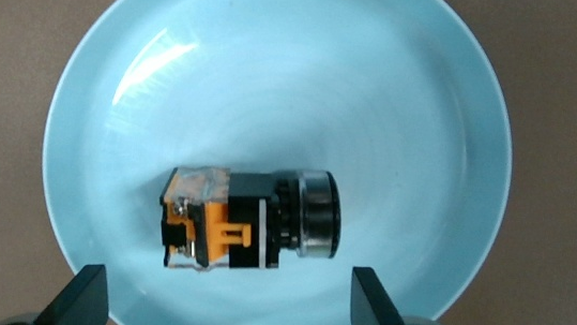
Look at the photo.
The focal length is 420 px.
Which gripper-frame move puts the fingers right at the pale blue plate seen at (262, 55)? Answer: 13 millimeters to the right, 92 millimeters up, 10 millimeters forward
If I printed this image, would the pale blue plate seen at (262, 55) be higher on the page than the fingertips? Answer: yes
